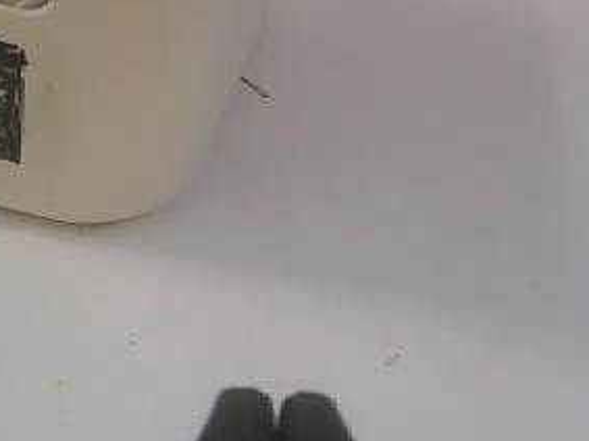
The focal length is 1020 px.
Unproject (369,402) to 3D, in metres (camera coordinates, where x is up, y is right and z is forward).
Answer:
(-0.058, 0.024, 0.330)

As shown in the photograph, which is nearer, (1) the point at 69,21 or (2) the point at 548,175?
(1) the point at 69,21

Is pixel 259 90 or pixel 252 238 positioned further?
pixel 259 90

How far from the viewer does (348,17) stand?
0.534 m

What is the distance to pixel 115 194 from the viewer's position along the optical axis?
36.8 centimetres

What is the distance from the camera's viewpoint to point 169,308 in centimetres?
35.1

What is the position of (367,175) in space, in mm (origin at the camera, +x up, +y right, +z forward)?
(19, 30, 426)

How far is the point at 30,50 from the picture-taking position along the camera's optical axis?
322 mm

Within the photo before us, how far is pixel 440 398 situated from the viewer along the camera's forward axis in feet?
1.100

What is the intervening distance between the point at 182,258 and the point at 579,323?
0.145 meters

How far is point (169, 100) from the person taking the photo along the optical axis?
14.16 inches

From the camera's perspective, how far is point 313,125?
1.476ft

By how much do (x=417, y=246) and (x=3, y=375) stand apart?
16.1 cm

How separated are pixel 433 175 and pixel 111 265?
0.146m

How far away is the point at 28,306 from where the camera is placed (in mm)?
343

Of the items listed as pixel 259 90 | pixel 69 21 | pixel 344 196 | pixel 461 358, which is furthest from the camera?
pixel 259 90

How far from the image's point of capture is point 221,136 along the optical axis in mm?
435

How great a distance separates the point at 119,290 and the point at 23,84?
7.8 centimetres

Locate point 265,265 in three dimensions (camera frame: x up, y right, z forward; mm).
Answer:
(-16, -11, 375)

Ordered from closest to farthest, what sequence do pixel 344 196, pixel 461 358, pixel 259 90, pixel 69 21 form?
pixel 69 21
pixel 461 358
pixel 344 196
pixel 259 90

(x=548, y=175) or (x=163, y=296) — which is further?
(x=548, y=175)

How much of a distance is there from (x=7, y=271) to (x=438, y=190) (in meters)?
0.176

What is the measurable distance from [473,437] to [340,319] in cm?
6.2
